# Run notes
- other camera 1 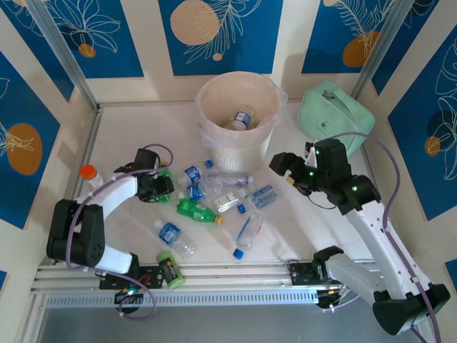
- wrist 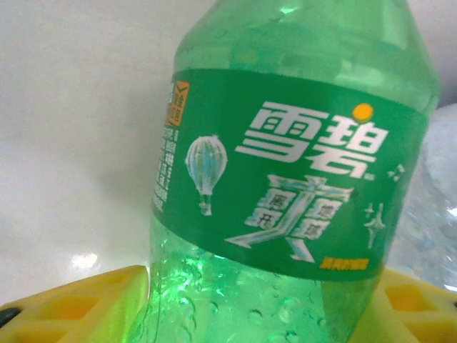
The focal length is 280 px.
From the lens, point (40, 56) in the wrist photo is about 93 millimeters away.
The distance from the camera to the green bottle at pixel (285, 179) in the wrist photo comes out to 54 millimeters.
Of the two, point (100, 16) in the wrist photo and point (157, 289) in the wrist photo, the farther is point (100, 16) in the wrist photo.
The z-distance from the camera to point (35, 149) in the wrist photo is 98 millimeters.
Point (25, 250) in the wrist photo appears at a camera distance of 104 millimeters.
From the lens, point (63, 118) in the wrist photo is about 98 millimeters away.
